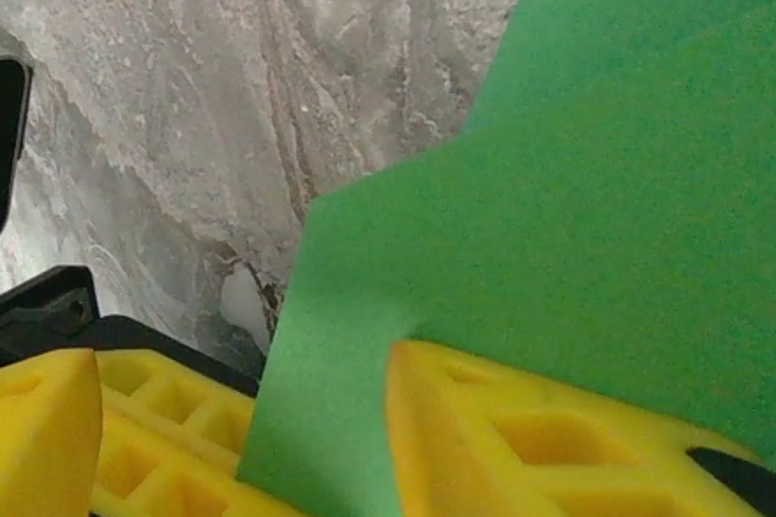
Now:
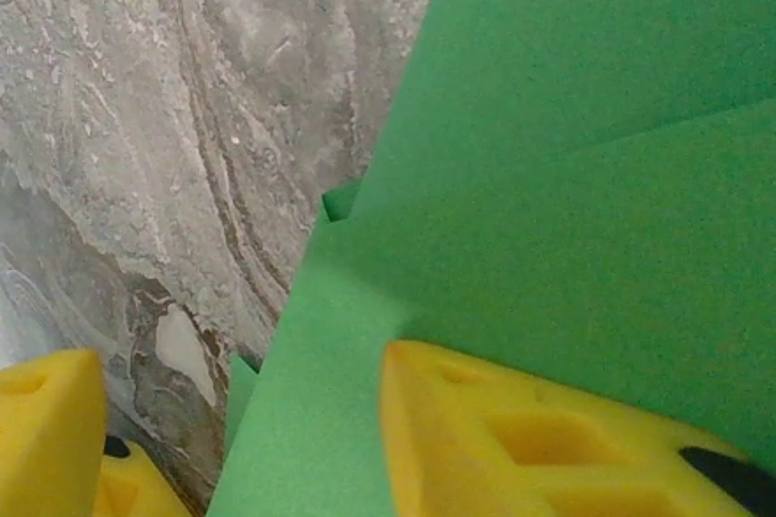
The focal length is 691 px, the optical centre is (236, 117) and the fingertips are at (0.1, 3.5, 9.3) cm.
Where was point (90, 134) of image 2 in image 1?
[177, 113]
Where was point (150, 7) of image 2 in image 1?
out of view
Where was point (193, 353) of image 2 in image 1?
[253, 308]
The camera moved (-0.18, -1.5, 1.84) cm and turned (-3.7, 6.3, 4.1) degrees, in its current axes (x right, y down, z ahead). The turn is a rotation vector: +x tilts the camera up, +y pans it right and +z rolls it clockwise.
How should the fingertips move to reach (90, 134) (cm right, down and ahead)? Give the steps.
In image 1: (177, 113)
Lens distortion: small
With the camera's turn undone = (177, 113) rotated by (3.7, -6.3, -4.1) degrees = (97, 75)
Parallax in y = 75 - 134 = -59 px
Pixels from centre = 75 - 117 = -42 px
Depth = (focal length * move down - pixels from centre * move ahead) / parallax = (691 * (-1.5) - (-42) * 1.84) / (-59) = (-1036.5 - (-77.28)) / (-59) = -959.22 / (-59) = 16.3 cm
Right of the camera = (x - centre x) * depth / focal length = (90 - 236) * 16.3 / 691 = -3.4 cm
Down from the camera = (y - centre y) * depth / focal length = (134 - 117) * 16.3 / 691 = 0.4 cm
From the fingertips = (right, down, depth) - fingertips = (-3.4, 0.4, 16.3) - (0.1, 3.5, 9.3) = (-3.5, -3.1, 7.0) cm
Would the fingertips close on that exact spot? no
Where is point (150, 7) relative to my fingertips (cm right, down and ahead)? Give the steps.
In image 1: out of view, so can't triangulate
Depth ≈ 13.2 cm
Right of the camera = (x - centre x) * depth / focal length = (150 - 236) * 13.2 / 691 = -1.6 cm
Down from the camera = (y - centre y) * depth / focal length = (7 - 117) * 13.2 / 691 = -2.1 cm
From the fingertips = (right, down, depth) - fingertips = (-1.6, -2.1, 13.2) - (0.1, 3.5, 9.3) = (-1.7, -5.6, 3.9) cm
Would the fingertips close on that exact spot? no
